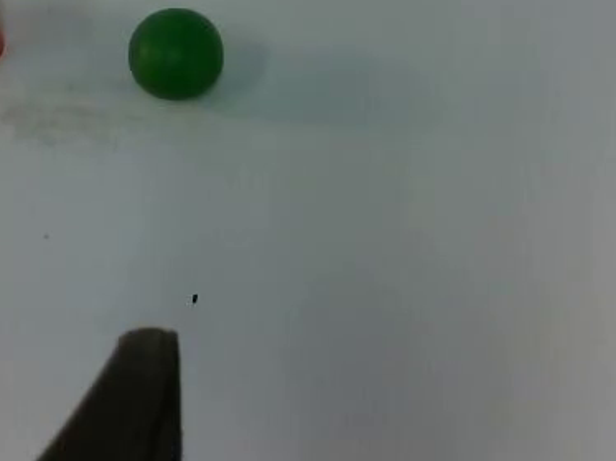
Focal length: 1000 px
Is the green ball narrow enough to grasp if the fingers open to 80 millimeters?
yes
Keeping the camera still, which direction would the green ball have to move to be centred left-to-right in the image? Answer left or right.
right
